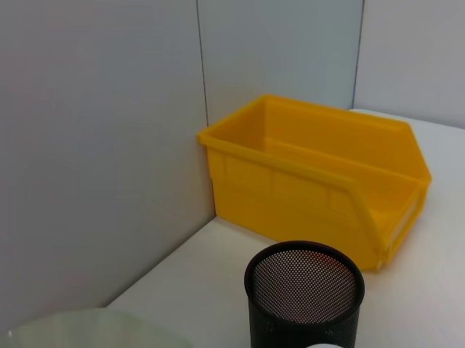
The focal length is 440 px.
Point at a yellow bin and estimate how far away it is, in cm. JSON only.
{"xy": [336, 177], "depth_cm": 39.3}
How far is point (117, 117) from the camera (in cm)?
38.5
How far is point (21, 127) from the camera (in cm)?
31.9
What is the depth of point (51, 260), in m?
0.37
